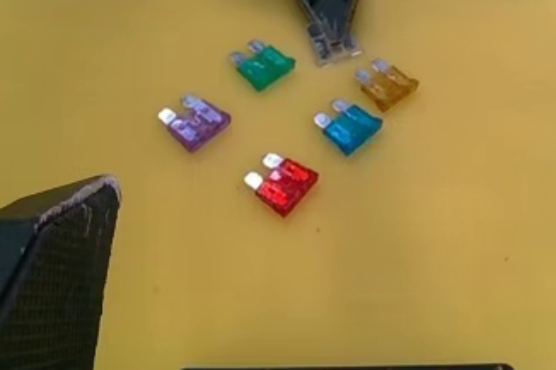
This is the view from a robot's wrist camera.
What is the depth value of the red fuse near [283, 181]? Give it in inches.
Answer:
8.2 in
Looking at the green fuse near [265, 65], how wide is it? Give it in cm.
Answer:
1.7 cm
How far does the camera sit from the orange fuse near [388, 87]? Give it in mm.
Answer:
234 mm
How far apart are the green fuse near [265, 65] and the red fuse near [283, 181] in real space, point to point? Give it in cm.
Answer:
5.1 cm
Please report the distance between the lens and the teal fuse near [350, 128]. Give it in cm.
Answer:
22.2 cm
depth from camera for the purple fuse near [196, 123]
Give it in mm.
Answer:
222 mm
